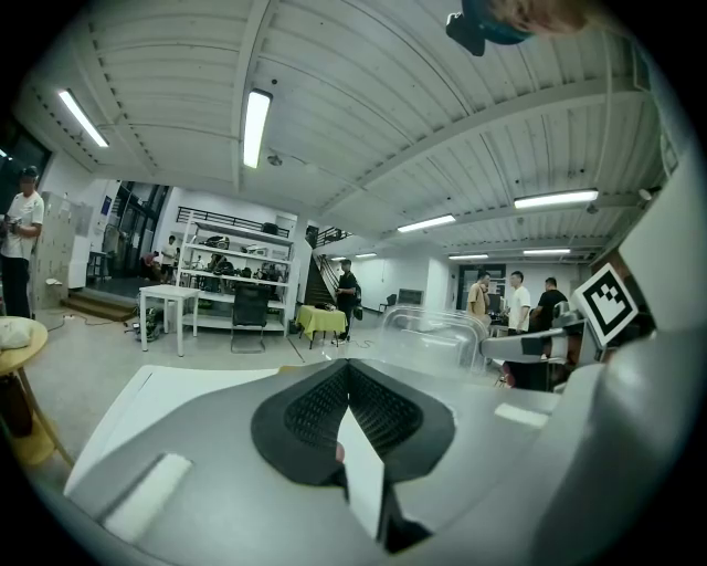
**i need the depth for the spot at pixel 318,146**
1.88 metres

**What distance separates the spot at pixel 453,264 from the spot at pixel 465,293?**
1.16 metres

**Which one is closer up, the spot at pixel 451,136 or the spot at pixel 315,187?**
The spot at pixel 451,136

**which of the spot at pixel 465,293 and the spot at pixel 468,156 does the camera see from farther away**
The spot at pixel 465,293

**What distance separates the spot at pixel 315,187 from the spot at pixel 218,358?**
3.21 metres

